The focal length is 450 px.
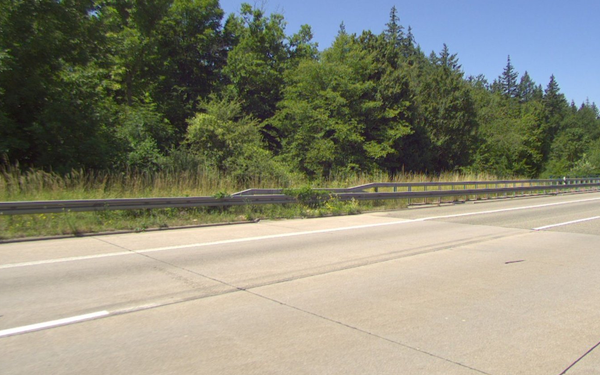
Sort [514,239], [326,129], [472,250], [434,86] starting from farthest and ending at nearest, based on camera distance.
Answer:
[434,86] → [326,129] → [514,239] → [472,250]

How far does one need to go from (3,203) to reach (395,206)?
14558mm

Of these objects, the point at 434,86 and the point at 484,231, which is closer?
the point at 484,231

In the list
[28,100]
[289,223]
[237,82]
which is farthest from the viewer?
[237,82]

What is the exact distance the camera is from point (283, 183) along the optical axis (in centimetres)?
2083

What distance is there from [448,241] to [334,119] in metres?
19.5

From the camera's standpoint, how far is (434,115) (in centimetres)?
3873

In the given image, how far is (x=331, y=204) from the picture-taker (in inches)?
698

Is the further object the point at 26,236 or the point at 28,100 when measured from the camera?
the point at 28,100

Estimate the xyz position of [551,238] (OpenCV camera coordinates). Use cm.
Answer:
(598, 116, 1056)

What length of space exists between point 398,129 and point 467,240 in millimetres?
19118

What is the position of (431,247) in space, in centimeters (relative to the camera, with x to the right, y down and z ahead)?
(279, 122, 943)

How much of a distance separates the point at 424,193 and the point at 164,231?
1375 centimetres

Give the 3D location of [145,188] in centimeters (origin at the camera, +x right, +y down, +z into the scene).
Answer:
(-550, 3, 1600)

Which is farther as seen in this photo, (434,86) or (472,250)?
(434,86)

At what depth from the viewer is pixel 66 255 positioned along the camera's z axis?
343 inches

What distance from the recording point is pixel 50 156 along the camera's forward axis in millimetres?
16407

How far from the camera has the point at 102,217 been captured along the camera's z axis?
12563mm

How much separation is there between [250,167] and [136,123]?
8254 mm

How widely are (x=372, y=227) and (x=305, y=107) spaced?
22.0 metres

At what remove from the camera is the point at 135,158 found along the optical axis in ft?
67.9

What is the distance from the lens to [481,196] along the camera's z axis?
2674cm

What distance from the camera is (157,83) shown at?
115 feet
